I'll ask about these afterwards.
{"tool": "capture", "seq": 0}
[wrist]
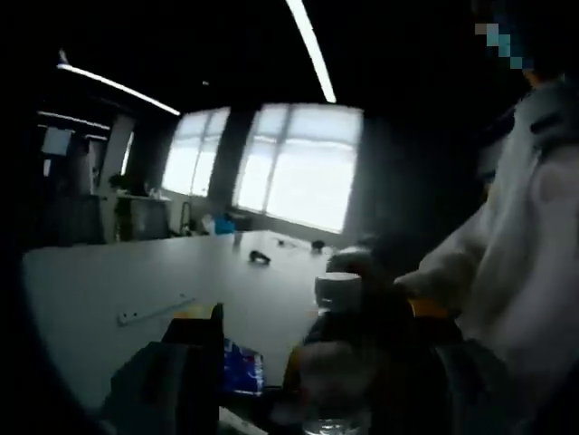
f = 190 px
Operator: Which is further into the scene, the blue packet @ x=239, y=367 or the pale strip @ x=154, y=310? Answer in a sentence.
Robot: When the blue packet @ x=239, y=367 and the pale strip @ x=154, y=310 are compared by camera distance, the farther is the pale strip.
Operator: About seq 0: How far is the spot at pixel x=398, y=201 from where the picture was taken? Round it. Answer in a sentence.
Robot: The range from the camera to the spot at pixel x=398, y=201 is 2.3 m.
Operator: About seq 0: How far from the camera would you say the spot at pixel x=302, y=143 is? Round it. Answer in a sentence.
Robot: The z-distance from the camera to the spot at pixel x=302, y=143 is 2.7 m.
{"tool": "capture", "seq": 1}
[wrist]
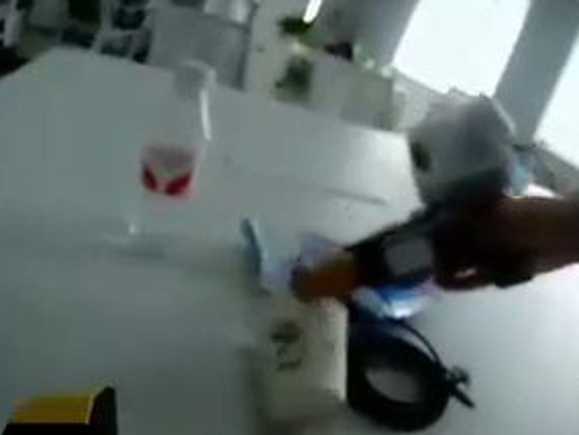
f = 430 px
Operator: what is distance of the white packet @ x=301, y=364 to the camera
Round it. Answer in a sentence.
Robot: The image puts the white packet @ x=301, y=364 at a depth of 0.3 m.
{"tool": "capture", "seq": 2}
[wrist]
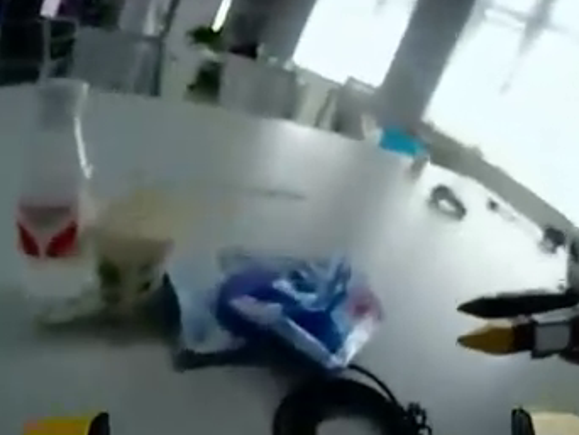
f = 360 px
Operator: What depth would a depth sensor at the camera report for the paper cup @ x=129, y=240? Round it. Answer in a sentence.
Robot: From the viewpoint of this photo, the paper cup @ x=129, y=240 is 0.2 m away.
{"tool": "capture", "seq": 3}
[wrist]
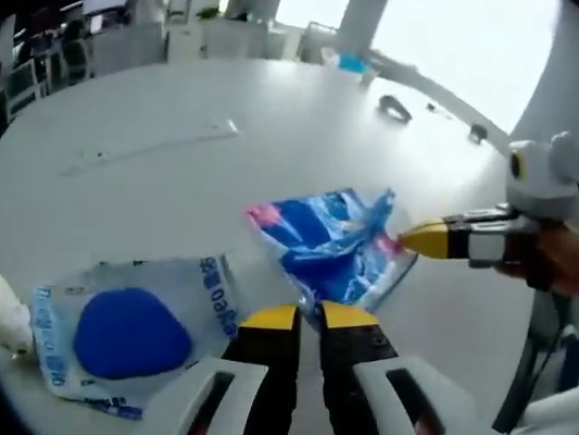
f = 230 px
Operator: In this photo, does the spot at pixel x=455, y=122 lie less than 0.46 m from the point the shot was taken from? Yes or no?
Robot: No
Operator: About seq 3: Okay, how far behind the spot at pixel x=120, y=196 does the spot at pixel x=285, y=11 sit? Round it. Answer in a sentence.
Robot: Measured from the camera, the spot at pixel x=285, y=11 sits behind the spot at pixel x=120, y=196 by 2.4 m.
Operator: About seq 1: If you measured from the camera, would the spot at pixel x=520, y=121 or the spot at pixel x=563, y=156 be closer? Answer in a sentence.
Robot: Of the spot at pixel x=520, y=121 and the spot at pixel x=563, y=156, the lower depth value goes to the spot at pixel x=563, y=156.
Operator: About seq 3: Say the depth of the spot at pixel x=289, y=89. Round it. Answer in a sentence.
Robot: The z-distance from the camera to the spot at pixel x=289, y=89 is 0.6 m.
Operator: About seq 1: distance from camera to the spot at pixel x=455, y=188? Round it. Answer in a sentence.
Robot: Relative to the camera, the spot at pixel x=455, y=188 sits at a depth of 0.3 m.
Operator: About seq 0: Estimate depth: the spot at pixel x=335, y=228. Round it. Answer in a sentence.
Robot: From the lens, the spot at pixel x=335, y=228 is about 2.6 m away.
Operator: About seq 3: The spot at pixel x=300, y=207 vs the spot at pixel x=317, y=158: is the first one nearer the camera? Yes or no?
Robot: Yes
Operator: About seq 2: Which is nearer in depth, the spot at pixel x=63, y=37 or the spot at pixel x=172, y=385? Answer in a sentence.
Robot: Between the spot at pixel x=63, y=37 and the spot at pixel x=172, y=385, the lens is nearest to the spot at pixel x=172, y=385.
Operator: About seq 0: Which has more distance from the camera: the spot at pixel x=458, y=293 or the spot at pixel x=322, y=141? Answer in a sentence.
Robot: Looking at the spot at pixel x=322, y=141 and the spot at pixel x=458, y=293, the one further back is the spot at pixel x=322, y=141.
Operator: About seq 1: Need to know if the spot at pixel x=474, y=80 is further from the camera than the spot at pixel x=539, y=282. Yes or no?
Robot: Yes
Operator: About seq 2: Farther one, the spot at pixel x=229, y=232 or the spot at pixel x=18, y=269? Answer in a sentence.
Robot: Between the spot at pixel x=229, y=232 and the spot at pixel x=18, y=269, the one lying at greater depth is the spot at pixel x=229, y=232.
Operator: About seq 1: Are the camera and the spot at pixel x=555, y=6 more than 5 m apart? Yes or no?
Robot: No
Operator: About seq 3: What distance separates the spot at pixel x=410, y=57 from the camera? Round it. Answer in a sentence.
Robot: Judging by eye, the spot at pixel x=410, y=57 is 1.7 m from the camera.
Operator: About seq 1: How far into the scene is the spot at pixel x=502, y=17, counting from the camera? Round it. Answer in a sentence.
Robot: The image puts the spot at pixel x=502, y=17 at a depth of 3.1 m.
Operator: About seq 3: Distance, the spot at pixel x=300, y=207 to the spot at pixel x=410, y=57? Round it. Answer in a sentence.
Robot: Measured point to point, the spot at pixel x=300, y=207 and the spot at pixel x=410, y=57 are 2.5 m apart.
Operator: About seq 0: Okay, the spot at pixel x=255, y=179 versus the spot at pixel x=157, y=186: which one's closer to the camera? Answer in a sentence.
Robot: The nearer to the camera, of the spot at pixel x=255, y=179 and the spot at pixel x=157, y=186, is the spot at pixel x=255, y=179.
